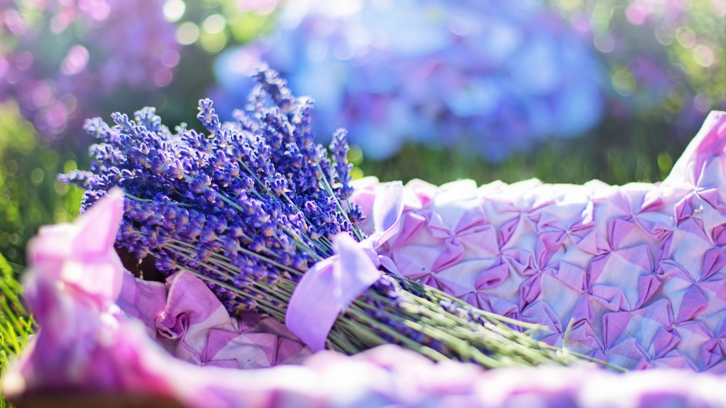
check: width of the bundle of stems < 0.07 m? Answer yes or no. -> no
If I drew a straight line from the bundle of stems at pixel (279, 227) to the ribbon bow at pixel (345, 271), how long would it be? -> 0.057 m
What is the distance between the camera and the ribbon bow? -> 0.490 m
